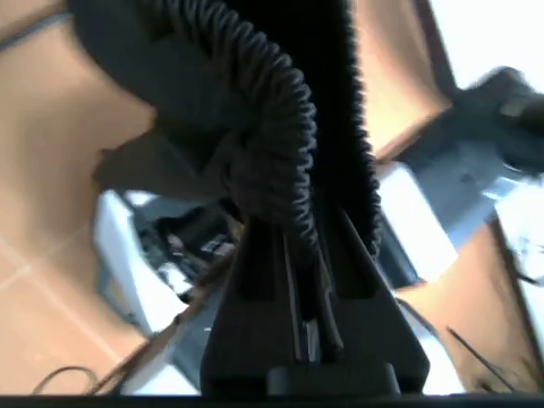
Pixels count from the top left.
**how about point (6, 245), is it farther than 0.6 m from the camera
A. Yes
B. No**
A. Yes

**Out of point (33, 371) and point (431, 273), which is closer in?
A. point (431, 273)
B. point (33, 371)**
A. point (431, 273)

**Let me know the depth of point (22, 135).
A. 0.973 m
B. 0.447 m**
A. 0.973 m

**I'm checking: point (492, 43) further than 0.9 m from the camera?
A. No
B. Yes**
B. Yes

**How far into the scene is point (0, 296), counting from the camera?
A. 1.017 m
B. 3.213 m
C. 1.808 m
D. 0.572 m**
A. 1.017 m

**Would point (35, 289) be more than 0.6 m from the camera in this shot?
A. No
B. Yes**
B. Yes

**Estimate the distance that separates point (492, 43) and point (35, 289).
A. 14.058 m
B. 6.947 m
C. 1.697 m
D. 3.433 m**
C. 1.697 m

